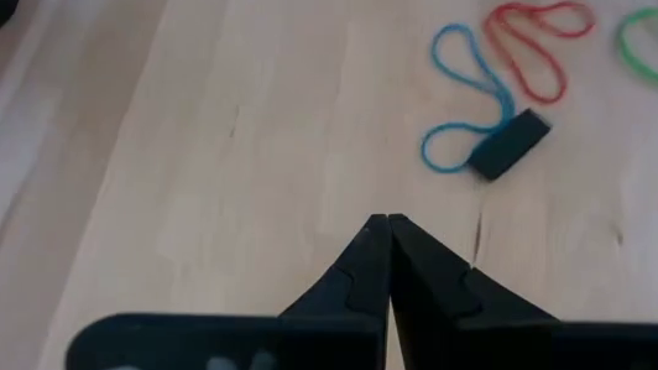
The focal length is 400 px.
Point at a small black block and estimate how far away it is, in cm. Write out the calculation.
Position in the image: (505, 146)
Endpoints: (497, 132), (519, 158)
Span in pixels = √((519 − 497)² + (158 − 132)²) = 34 px
Physical span ≈ 2.2 cm
Depth = focal length × physical span / span in pixels = 400 × 2.2 / 34 = 25.9 cm
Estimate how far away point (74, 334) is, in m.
0.224
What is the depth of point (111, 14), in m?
0.297
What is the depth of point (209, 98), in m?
0.274
